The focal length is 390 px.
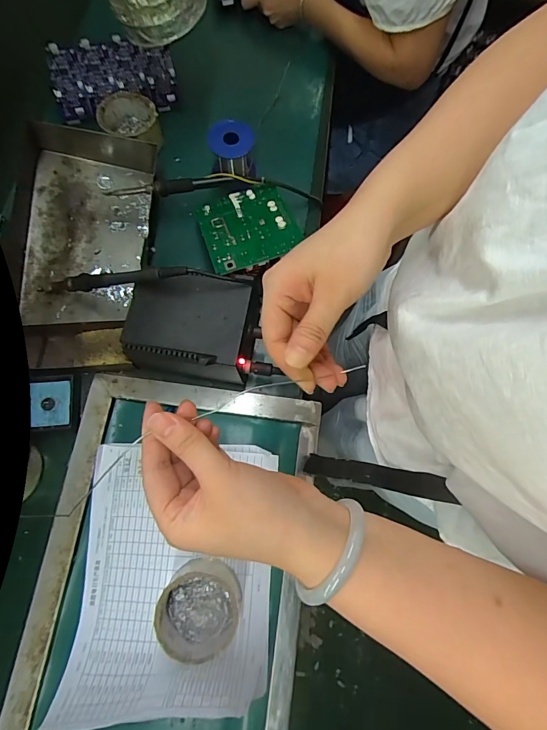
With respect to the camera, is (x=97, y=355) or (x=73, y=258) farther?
(x=73, y=258)

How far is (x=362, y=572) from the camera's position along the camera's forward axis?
0.728 feet

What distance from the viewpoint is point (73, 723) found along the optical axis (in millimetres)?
369

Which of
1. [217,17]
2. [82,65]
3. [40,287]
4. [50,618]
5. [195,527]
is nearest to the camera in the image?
[195,527]

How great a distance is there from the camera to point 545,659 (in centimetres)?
21.0

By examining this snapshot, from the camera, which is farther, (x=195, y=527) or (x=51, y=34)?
(x=51, y=34)

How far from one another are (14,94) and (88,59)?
1.557ft

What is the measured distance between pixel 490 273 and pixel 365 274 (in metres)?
0.072

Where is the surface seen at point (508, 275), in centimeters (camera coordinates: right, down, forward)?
(12.0, -4.6, 19.9)

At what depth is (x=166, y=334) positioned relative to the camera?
0.440 metres

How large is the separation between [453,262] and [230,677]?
0.443 m

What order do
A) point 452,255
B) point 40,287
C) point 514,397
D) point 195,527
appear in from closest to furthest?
point 514,397 < point 195,527 < point 452,255 < point 40,287

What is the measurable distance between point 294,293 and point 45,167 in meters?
0.516

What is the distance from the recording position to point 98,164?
0.574 m

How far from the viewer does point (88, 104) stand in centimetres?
61.5

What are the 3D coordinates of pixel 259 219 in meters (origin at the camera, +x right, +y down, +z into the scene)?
(-0.020, -0.198, 0.529)

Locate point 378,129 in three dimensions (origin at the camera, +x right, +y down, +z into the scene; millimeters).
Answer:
(222, -497, 822)

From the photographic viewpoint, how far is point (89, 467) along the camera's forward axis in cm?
47.7

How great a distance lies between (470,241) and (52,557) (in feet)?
1.713

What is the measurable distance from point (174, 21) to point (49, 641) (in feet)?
2.413

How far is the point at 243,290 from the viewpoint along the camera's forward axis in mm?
455

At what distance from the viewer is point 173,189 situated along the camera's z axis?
0.541 m

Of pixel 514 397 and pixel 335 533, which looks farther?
pixel 335 533
